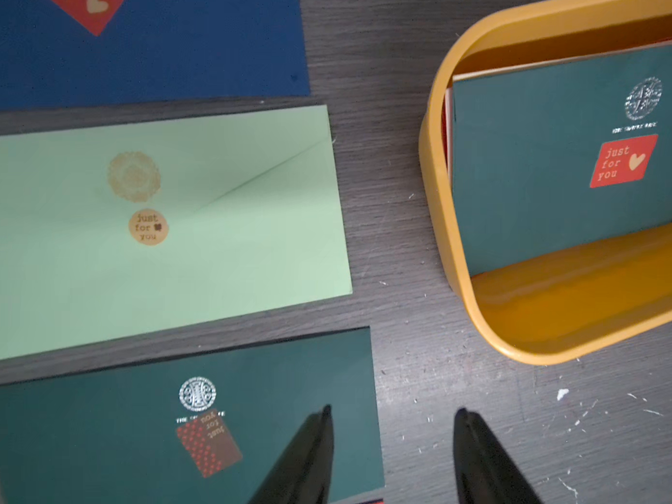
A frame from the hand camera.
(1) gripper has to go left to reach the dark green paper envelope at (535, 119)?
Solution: no
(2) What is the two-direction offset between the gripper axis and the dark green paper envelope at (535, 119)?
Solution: right 7.4 centimetres; up 7.0 centimetres
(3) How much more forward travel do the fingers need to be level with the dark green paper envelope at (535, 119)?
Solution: ~10.8 centimetres
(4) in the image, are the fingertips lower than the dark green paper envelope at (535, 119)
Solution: yes
